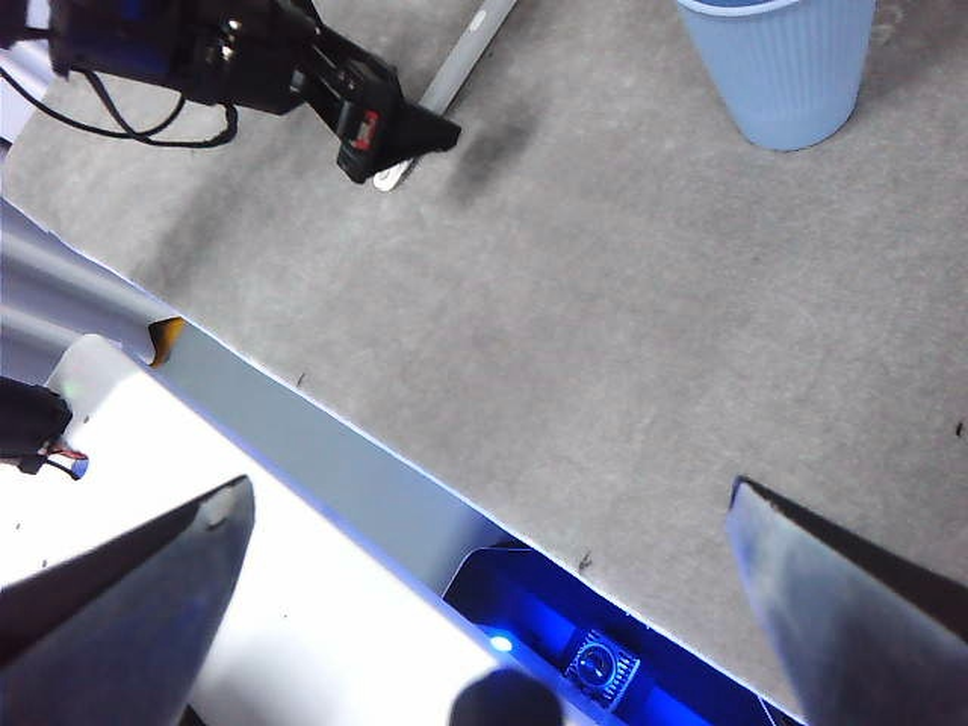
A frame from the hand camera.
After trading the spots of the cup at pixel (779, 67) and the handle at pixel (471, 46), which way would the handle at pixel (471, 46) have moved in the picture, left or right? Right
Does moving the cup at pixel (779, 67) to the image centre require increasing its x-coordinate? No
